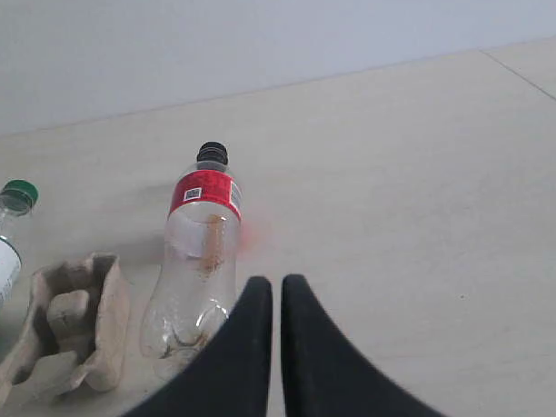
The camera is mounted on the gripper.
* **camera-to-point at (511,25) distance:** 64.0cm
* **the table at (531,79) depth from viewpoint:** 56.0cm
* **sensor-to-red-label bottle at (197,252) distance:** 36.8cm
* **deeper of the point at (239,282) and the point at (411,24):** the point at (411,24)
* **depth reading for the point at (95,195):** 49.5cm
* **depth of the point at (402,66):** 64.7cm
